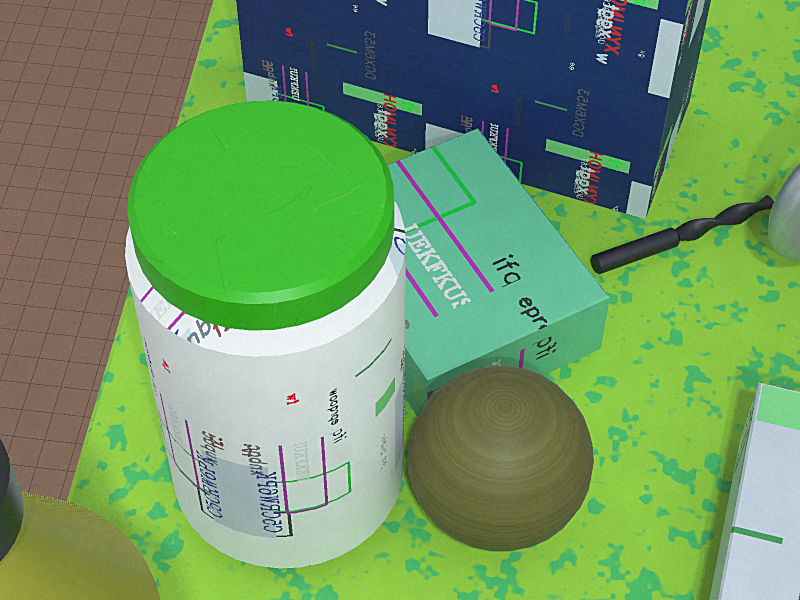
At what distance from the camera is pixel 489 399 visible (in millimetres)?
474

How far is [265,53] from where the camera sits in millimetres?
593

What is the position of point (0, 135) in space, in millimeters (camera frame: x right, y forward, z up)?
(-412, 1662, 169)

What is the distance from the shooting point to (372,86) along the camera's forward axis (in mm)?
586

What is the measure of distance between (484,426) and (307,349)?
0.082m

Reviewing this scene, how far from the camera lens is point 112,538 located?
13.19 inches

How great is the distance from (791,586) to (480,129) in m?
0.206

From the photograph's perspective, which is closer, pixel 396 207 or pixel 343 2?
pixel 396 207

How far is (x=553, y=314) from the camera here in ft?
1.719

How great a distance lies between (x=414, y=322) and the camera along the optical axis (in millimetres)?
522

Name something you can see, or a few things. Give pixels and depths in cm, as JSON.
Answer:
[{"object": "jar", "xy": [273, 327], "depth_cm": 40.0}, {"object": "box", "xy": [485, 272], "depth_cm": 53.4}]

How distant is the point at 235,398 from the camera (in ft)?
1.383

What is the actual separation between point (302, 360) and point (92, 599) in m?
0.111

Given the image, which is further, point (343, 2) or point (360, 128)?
point (360, 128)

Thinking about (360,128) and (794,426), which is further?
(360,128)

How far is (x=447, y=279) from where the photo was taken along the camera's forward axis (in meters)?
0.532

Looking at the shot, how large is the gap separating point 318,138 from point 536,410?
0.357 ft

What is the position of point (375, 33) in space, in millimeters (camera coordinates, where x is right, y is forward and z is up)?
(-9, 564, 93)
